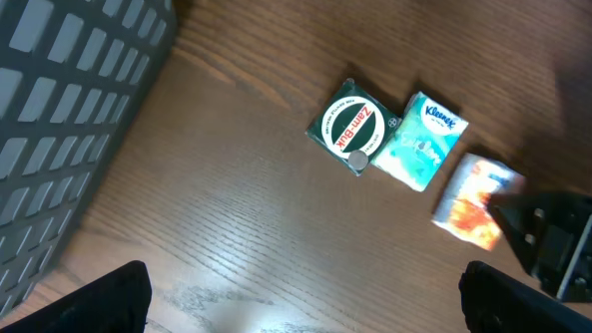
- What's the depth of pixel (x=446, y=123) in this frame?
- 0.276 m
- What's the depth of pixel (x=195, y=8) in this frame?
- 0.307 m
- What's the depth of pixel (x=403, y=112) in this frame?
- 0.284 m
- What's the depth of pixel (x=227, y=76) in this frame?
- 0.310 m
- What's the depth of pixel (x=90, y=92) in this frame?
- 0.214 m
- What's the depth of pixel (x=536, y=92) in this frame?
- 0.301 m
